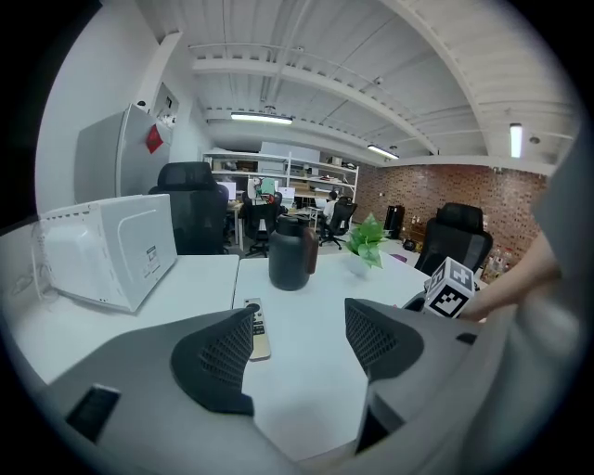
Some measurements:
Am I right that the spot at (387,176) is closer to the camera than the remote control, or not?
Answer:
no
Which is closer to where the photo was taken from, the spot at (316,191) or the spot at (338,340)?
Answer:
the spot at (338,340)
